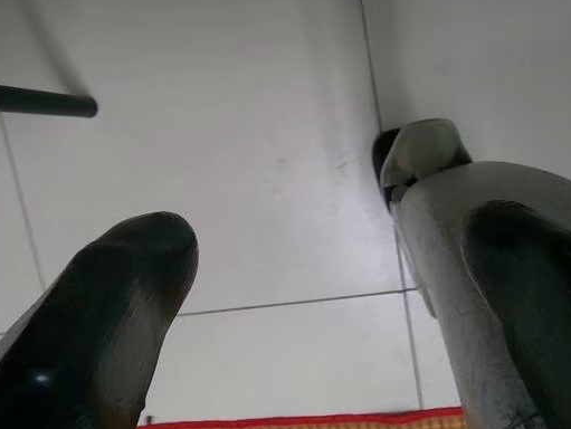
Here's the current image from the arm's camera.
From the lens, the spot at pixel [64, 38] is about 60.3 centimetres away.
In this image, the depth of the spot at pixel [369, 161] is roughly 57.5 centimetres.
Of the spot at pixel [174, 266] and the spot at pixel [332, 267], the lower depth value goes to the spot at pixel [174, 266].
